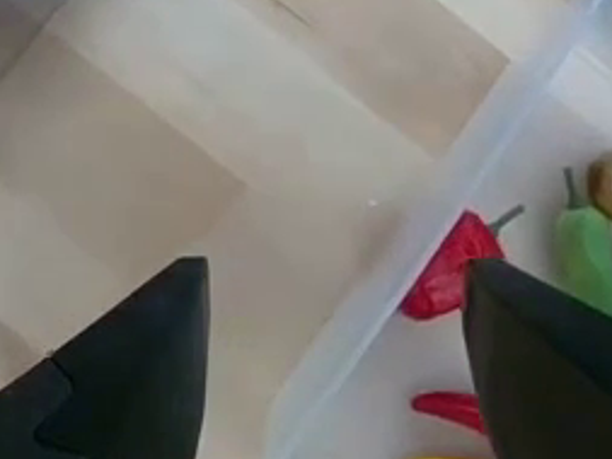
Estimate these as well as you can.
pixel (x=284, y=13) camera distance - 10 in
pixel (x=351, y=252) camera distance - 10 in
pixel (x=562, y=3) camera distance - 10 in
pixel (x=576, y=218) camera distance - 10 in
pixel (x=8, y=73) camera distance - 9 in
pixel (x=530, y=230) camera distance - 10 in
